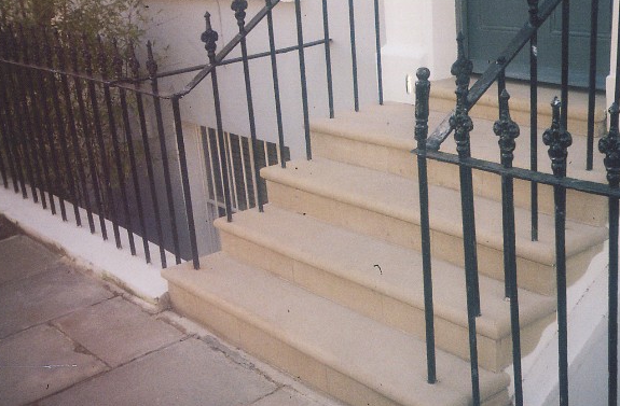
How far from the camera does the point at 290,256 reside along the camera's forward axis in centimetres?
404

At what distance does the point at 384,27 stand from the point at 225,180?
1.50 m

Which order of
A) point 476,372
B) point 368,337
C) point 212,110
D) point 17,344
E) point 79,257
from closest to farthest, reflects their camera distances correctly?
point 476,372
point 368,337
point 17,344
point 79,257
point 212,110

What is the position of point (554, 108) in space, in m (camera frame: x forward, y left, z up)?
(2.37, -0.75, 0.29)

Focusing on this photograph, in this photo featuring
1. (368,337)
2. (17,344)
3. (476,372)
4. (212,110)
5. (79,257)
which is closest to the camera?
(476,372)

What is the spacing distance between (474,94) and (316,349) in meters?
1.33

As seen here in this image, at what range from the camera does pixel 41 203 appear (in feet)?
20.5

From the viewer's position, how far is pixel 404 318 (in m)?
3.48

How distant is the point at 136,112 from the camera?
25.2 feet

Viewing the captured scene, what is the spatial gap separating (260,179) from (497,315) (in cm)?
407

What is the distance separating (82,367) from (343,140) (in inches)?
75.2

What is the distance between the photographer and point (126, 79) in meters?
4.34

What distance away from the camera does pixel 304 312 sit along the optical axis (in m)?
3.77

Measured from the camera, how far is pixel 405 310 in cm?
346

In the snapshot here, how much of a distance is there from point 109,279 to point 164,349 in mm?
1068

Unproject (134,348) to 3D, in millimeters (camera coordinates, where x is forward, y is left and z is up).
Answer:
(4068, 904, -750)

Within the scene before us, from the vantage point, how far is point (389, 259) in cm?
377

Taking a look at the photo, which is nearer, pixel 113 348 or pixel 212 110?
pixel 113 348

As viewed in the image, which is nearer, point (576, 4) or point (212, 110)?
point (576, 4)

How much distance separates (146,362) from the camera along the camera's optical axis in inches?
154

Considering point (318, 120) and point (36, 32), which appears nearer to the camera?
point (318, 120)

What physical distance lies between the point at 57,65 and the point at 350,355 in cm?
307

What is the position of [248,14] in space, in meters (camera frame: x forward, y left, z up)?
(5.95, 0.46, 1.41)
